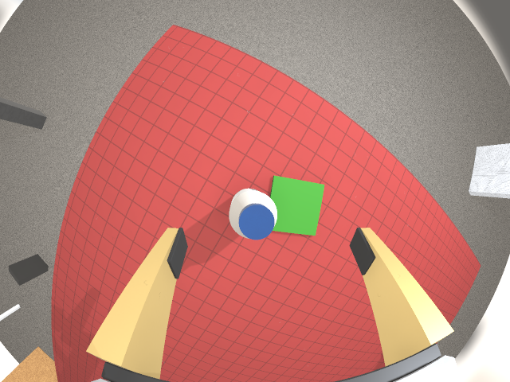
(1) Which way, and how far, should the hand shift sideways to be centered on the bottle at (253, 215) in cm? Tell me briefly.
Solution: Close to 0.9 cm left.
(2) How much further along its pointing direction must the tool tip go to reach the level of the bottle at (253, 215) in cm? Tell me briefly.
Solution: Looks like 6.6 cm.
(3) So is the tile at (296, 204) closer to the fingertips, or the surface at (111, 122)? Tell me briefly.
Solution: That would be the tile at (296, 204).
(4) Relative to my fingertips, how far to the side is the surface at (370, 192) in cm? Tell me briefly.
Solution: I'd say 18.5 cm right.
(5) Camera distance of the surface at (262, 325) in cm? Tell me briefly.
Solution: 30.0 cm.
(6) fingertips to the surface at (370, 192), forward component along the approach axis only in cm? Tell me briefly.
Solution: Something like 18.9 cm.
